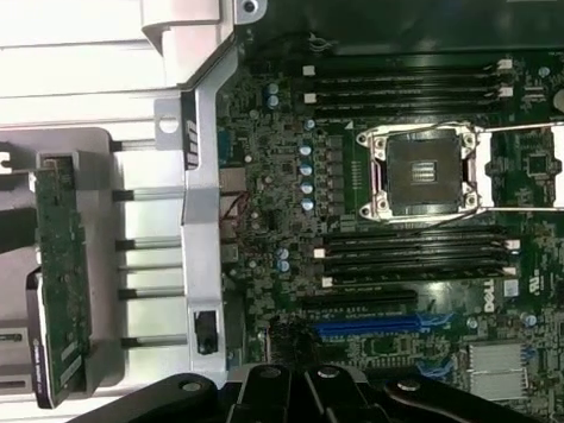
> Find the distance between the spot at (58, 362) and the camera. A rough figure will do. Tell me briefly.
About 31 centimetres from the camera.
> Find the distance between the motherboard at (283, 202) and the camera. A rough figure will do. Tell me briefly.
About 36 centimetres from the camera.
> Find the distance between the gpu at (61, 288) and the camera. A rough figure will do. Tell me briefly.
About 31 centimetres from the camera.
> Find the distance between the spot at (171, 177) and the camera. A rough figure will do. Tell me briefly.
About 37 centimetres from the camera.
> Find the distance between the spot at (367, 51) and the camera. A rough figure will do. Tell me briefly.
About 35 centimetres from the camera.
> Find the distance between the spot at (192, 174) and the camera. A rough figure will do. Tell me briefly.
About 22 centimetres from the camera.
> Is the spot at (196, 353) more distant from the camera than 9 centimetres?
yep
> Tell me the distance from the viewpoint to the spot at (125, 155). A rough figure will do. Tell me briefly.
About 37 centimetres from the camera.
